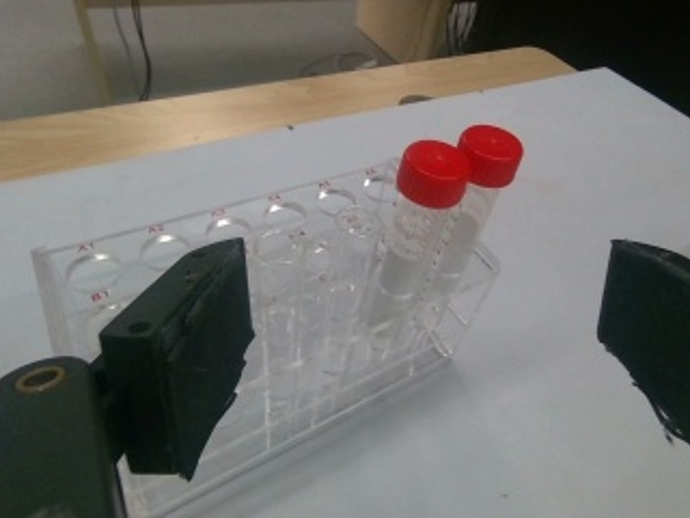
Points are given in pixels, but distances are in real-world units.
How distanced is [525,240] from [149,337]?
0.29 meters

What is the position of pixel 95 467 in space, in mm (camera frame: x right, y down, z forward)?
(-25, 21, 49)

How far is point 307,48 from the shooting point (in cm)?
202.0

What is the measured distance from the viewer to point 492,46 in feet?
4.44

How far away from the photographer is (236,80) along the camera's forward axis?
1.76m

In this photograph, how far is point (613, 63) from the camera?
102.2cm

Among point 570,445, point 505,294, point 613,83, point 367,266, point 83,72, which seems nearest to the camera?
point 367,266

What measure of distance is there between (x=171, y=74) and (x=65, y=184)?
1.65m

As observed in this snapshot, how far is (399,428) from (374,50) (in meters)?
2.13

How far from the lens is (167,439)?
0.223 feet

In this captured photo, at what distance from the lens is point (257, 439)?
0.20m

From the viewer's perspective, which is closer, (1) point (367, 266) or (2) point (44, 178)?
(1) point (367, 266)

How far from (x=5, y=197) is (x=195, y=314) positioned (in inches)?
10.96

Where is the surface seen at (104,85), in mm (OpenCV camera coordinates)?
(-720, -523, 1453)

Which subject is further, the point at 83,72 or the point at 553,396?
the point at 83,72

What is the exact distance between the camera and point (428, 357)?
0.780 feet

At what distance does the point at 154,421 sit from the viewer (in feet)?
0.22
